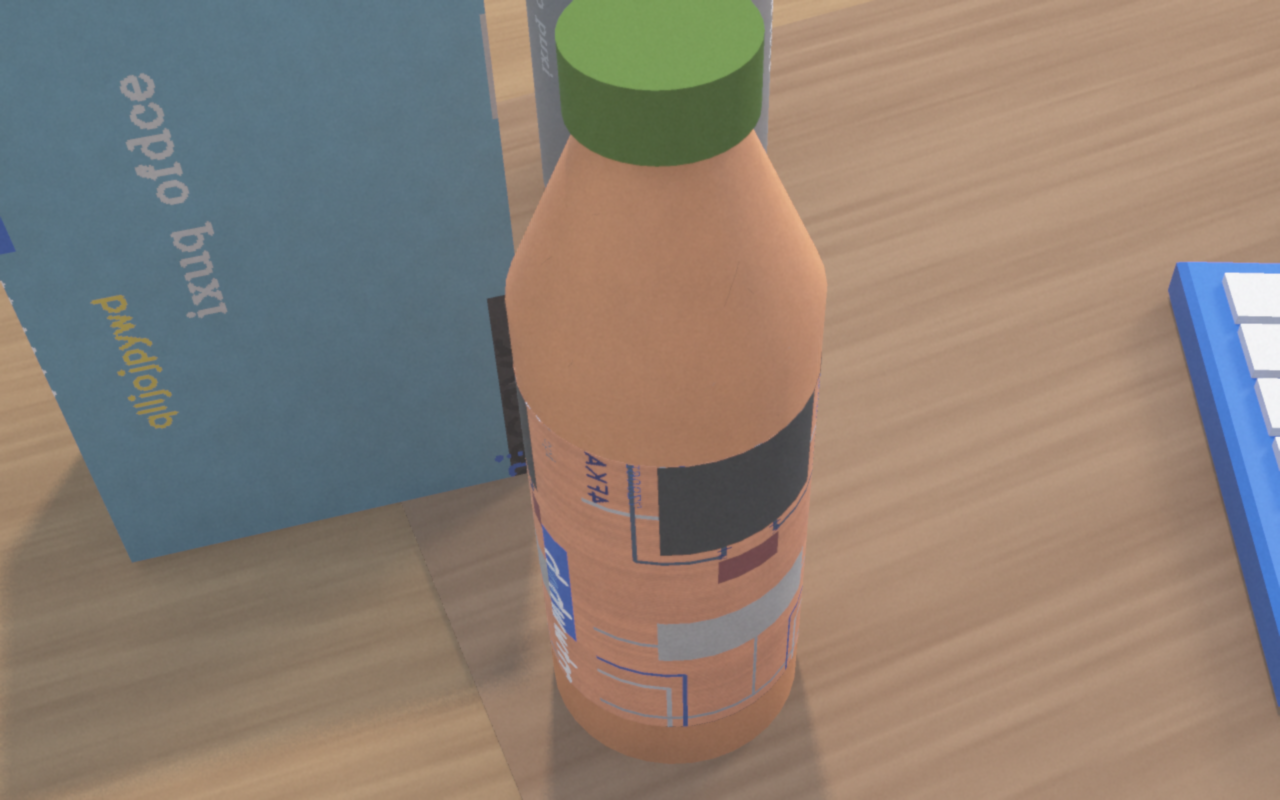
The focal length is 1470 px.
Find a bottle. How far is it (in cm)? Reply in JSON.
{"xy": [668, 382], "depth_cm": 22.7}
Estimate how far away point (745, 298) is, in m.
0.225
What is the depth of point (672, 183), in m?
0.215
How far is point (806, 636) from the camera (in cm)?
33.0
